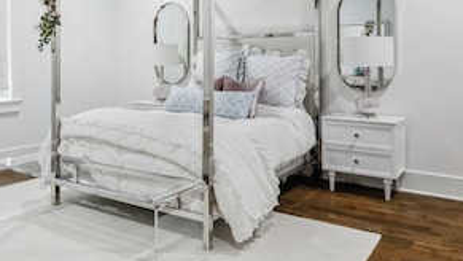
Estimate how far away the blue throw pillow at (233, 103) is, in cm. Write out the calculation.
Edges: (213, 103), (256, 105)
Actual size: about 36.9 cm
Apparent size = sqrt((256 - 213)^2 + (105 - 103)^2) = 43 px
Focal length: about 450 px
Depth = focal length * actual size / apparent size = 450 * 36.9 / 43 = 386.2 cm
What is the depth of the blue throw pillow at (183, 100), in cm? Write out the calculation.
Edges: (164, 102), (202, 102)
Actual size: about 34.6 cm
Apparent size = 202 - 164 = 38 px
Depth = focal length * actual size / apparent size = 450 * 34.6 / 38 = 409.7 cm
